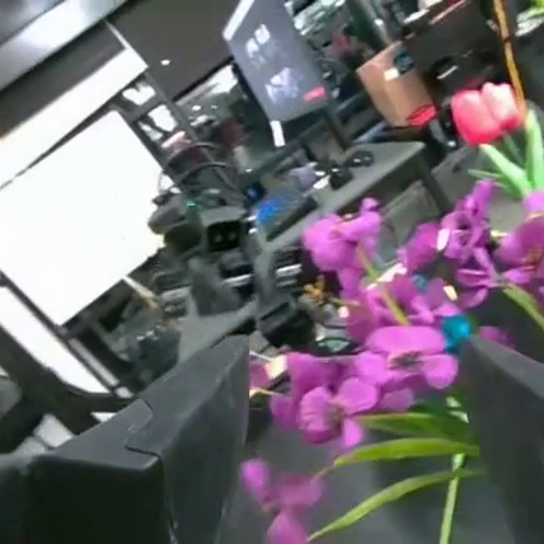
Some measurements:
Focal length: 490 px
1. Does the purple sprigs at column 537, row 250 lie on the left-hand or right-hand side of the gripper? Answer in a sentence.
The lateral correction needed for the purple sprigs at column 537, row 250 is to the right.
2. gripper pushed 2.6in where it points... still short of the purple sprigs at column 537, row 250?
yes
